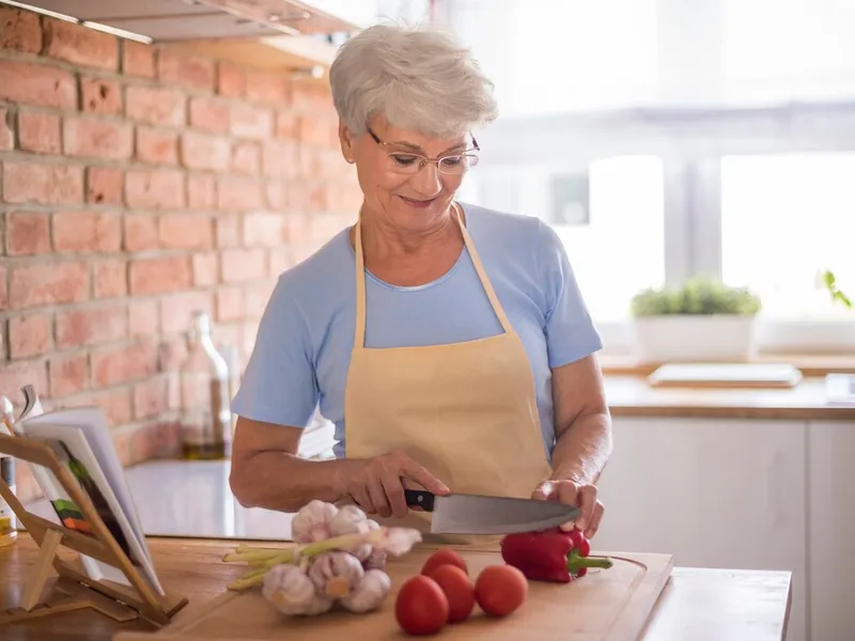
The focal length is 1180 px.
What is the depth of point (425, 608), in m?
1.193
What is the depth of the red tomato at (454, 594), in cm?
124.3
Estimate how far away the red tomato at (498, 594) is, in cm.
124.8
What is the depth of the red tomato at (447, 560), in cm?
130.6
